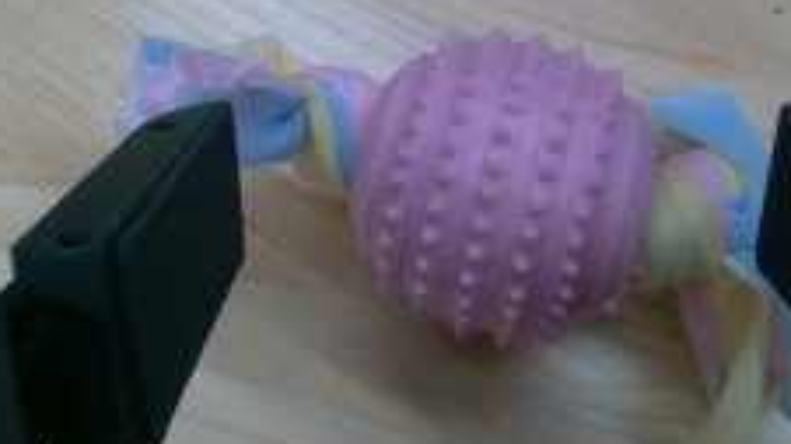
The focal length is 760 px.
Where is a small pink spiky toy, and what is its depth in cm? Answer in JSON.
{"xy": [547, 201], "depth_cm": 11.5}
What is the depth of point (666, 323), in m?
0.164
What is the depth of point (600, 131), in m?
0.121
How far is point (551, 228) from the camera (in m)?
0.116
